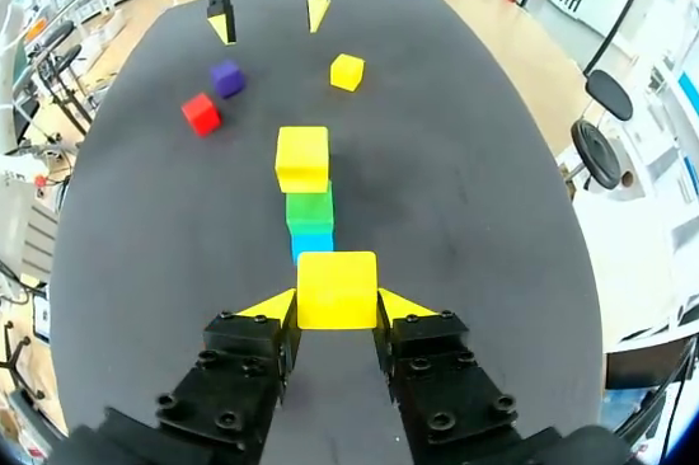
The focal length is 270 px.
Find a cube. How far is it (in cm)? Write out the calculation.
Pixel: (336, 287)
Edges: (296, 290), (378, 290)
Size in the image = 378 − 296 = 82 px
Real size ≈ 3.2 cm
Depth = focal length × real size / size in the image = 270 × 3.2 / 82 = 10.5 cm
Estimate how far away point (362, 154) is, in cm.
26.5
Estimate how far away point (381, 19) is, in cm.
39.9
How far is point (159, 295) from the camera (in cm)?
18.6
